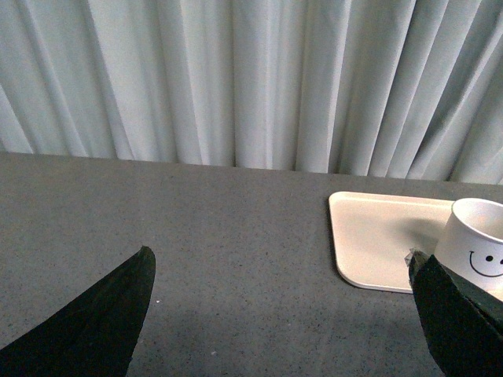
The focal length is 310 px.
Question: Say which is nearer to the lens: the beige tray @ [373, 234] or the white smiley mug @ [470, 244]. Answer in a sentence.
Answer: Looking at the beige tray @ [373, 234] and the white smiley mug @ [470, 244], what sits nearer the lens is the white smiley mug.

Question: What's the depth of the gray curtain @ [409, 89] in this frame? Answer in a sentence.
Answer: Seen from the camera, the gray curtain @ [409, 89] lies at a depth of 542mm.

